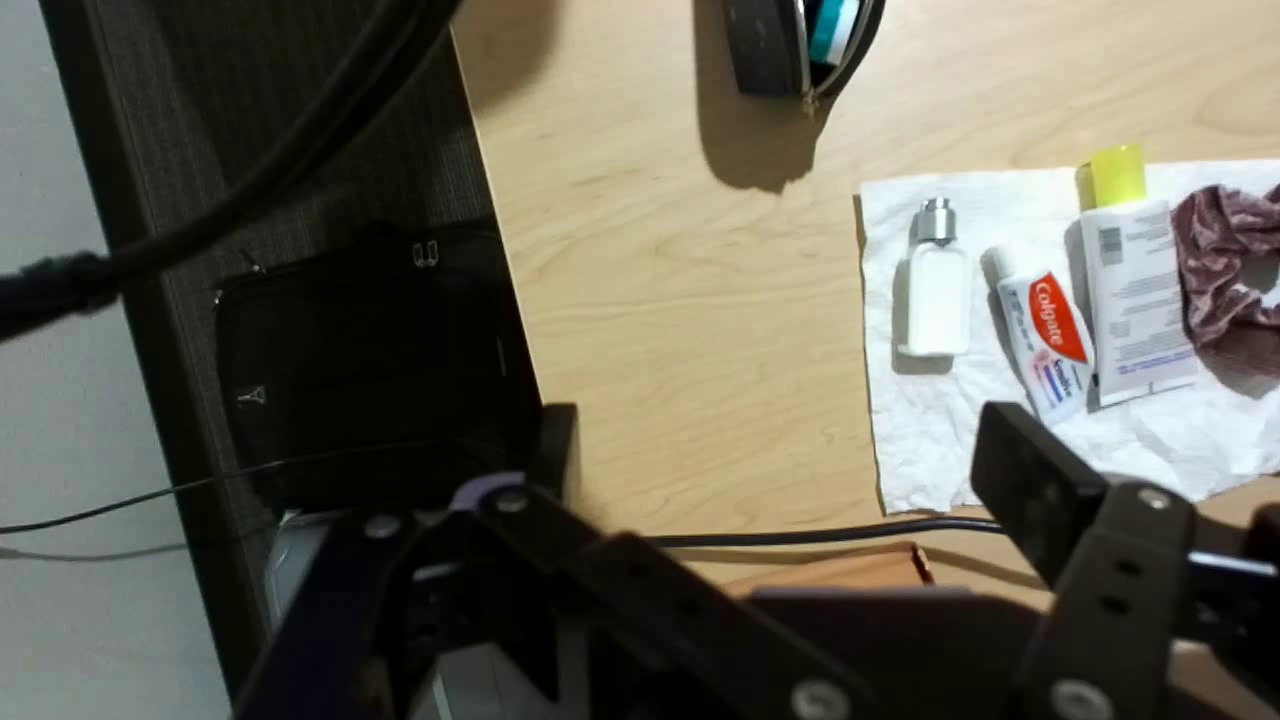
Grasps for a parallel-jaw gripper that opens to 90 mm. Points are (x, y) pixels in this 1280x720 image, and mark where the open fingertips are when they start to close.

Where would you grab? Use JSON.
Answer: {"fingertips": [[804, 496], [816, 550]]}

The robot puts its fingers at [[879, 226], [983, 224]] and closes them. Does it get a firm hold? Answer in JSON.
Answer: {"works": true}

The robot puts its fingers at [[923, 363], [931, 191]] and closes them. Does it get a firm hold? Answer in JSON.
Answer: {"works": true}

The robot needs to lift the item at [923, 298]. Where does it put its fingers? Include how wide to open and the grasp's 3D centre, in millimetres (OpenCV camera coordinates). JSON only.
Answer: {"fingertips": [[876, 277], [980, 278]], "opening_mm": 53, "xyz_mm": [149, -44, 384]}

